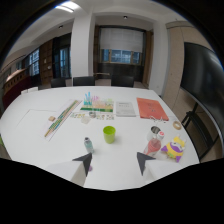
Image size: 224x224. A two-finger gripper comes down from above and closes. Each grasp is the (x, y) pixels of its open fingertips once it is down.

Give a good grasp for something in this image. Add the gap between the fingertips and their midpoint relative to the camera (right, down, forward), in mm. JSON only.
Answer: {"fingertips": [[102, 136], [116, 136]], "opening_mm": 82, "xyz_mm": [-15, 135, 477]}

